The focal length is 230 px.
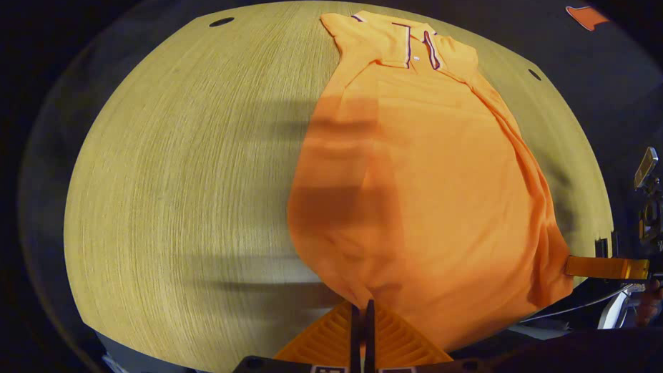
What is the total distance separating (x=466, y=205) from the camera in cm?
20.8

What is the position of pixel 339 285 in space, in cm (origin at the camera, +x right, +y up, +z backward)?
(0.4, -8.2, -15.3)

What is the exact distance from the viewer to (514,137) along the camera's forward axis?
25.6 centimetres

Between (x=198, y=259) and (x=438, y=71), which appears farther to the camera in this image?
(x=438, y=71)

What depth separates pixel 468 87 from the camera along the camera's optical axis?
0.29 m

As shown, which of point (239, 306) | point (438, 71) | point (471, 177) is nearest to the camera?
point (239, 306)

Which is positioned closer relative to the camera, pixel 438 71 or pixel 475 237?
pixel 475 237

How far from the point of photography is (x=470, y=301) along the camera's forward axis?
0.547ft

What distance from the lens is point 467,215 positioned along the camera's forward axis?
203 millimetres

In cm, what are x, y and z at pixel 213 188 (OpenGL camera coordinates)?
(-10.8, 0.1, -19.0)

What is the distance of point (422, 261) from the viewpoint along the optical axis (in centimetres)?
17.8

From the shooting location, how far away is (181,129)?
21.2 cm

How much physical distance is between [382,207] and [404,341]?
5.17 inches

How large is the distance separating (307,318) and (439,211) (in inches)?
6.42

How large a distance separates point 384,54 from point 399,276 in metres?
0.34

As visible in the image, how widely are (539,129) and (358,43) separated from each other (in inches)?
15.07

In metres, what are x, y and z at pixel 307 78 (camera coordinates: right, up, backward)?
(-0.034, 0.153, -0.256)

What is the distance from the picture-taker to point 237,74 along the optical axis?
0.826 feet

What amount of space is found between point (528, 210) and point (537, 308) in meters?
0.15

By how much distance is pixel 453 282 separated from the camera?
0.17 meters

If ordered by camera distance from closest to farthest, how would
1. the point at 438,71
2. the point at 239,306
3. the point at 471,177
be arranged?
the point at 239,306 → the point at 471,177 → the point at 438,71

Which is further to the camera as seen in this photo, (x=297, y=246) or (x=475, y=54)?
(x=475, y=54)

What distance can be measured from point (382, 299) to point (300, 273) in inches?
2.86
